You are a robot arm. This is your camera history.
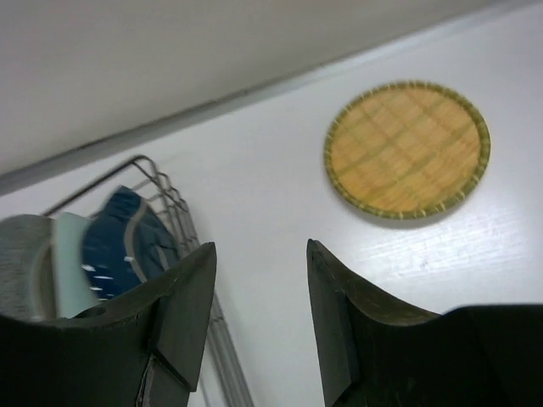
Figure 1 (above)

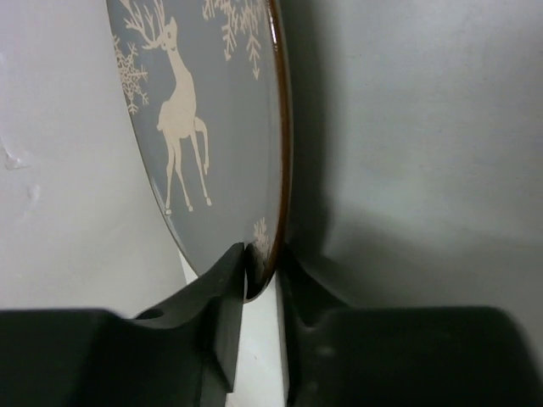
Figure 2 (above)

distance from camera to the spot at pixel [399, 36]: 7 cm
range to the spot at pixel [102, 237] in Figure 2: 37 cm
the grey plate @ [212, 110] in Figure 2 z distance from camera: 15 cm
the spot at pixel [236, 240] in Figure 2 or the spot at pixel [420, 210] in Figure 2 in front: the spot at pixel [420, 210] in Figure 2
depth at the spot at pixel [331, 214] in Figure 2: 11 cm
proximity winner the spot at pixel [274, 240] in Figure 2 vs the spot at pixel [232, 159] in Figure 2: the spot at pixel [274, 240] in Figure 2
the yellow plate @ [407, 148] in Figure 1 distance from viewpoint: 39 cm
